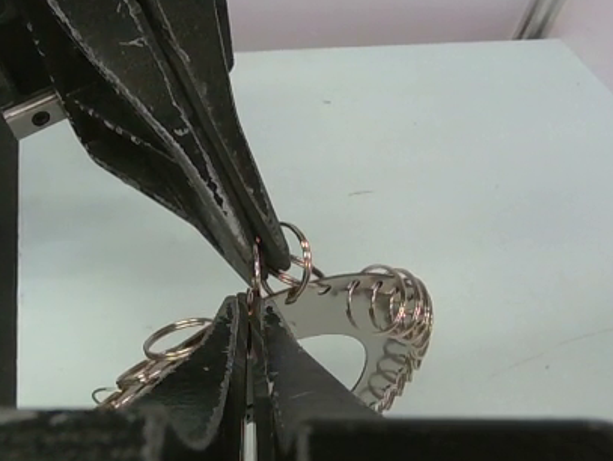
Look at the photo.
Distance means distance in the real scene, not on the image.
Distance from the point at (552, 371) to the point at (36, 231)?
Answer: 44.2 cm
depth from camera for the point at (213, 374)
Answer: 9.2 cm
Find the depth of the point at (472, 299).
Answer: 52.1 cm
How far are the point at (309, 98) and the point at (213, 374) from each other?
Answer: 59.6 cm
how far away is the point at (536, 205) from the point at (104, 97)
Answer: 52.8 cm
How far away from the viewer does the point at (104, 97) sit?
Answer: 17.5 cm
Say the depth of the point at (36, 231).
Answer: 48.6 cm
